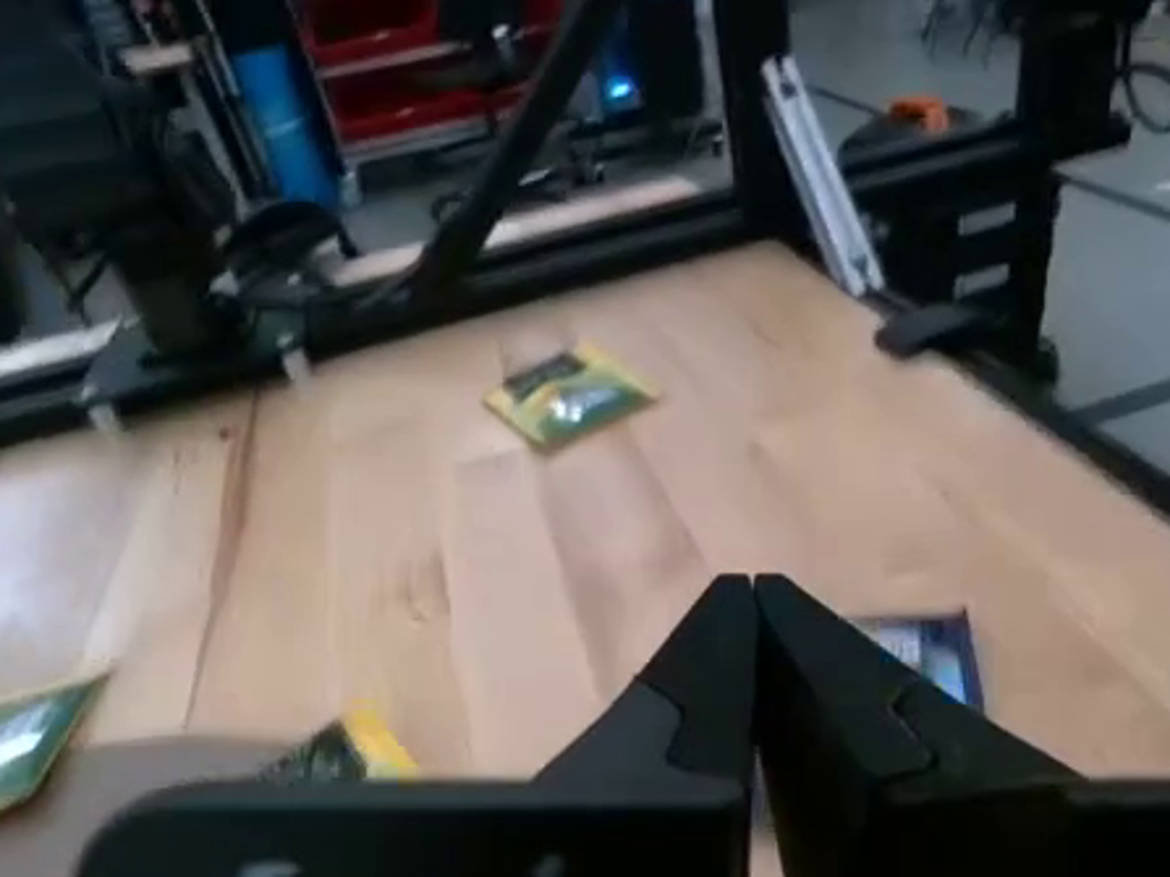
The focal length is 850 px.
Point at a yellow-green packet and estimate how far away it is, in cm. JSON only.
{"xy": [574, 393], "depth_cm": 42.1}
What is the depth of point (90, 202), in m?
0.41
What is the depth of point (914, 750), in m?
0.06
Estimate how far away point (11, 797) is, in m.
0.26
